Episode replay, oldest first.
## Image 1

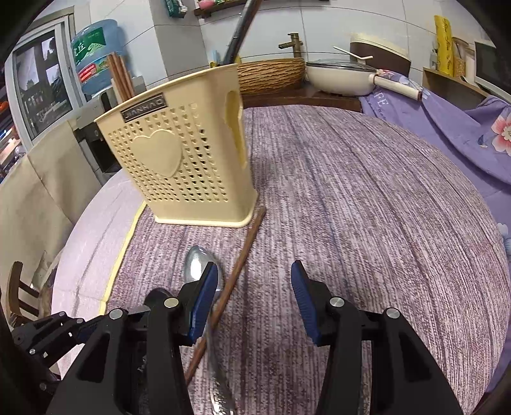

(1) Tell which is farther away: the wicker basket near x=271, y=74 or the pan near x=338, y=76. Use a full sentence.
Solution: When the wicker basket near x=271, y=74 and the pan near x=338, y=76 are compared by camera distance, the farther is the wicker basket.
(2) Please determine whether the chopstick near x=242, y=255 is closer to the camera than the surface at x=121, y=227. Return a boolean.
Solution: true
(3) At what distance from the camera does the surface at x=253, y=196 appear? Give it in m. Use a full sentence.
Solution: From the viewpoint of this photo, the surface at x=253, y=196 is 0.226 meters away.
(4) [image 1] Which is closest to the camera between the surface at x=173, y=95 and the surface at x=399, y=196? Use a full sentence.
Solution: Of the surface at x=173, y=95 and the surface at x=399, y=196, the one in front from the camera's view is the surface at x=173, y=95.
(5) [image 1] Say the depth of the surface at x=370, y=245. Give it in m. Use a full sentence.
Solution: The camera's distance to the surface at x=370, y=245 comes out to 0.166 meters.
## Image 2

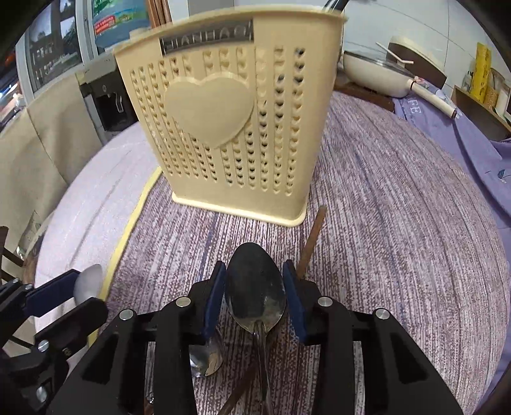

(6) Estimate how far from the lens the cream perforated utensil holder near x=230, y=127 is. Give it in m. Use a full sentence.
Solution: The range from the camera to the cream perforated utensil holder near x=230, y=127 is 0.106 meters.
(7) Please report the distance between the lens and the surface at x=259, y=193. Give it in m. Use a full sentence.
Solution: Looking through the camera, the surface at x=259, y=193 is about 0.149 meters away.
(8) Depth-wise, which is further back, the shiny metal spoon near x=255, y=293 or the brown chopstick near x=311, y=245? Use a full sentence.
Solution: Of the shiny metal spoon near x=255, y=293 and the brown chopstick near x=311, y=245, the more distant from the viewpoint is the brown chopstick.
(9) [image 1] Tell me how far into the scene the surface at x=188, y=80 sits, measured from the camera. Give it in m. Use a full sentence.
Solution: The distance between the lens and the surface at x=188, y=80 is 0.103 meters.
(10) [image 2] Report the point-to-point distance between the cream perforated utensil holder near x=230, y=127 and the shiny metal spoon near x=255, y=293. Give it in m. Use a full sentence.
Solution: The segment joining the cream perforated utensil holder near x=230, y=127 and the shiny metal spoon near x=255, y=293 has a length of 0.098 meters.
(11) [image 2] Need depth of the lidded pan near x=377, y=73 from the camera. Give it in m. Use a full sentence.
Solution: From the lens, the lidded pan near x=377, y=73 is about 0.414 meters away.
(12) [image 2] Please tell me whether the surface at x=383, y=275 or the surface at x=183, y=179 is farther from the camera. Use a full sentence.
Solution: Of the surface at x=383, y=275 and the surface at x=183, y=179, the more distant from the viewpoint is the surface at x=183, y=179.
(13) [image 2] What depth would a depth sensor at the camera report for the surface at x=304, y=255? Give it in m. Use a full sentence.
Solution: Looking through the camera, the surface at x=304, y=255 is about 0.150 meters away.
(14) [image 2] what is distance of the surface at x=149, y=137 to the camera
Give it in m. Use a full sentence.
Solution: The camera depth at the surface at x=149, y=137 is 0.130 meters.
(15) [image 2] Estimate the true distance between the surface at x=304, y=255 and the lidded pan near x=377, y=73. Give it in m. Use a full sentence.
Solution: The vector from the surface at x=304, y=255 to the lidded pan near x=377, y=73 has a length of 0.658 meters.
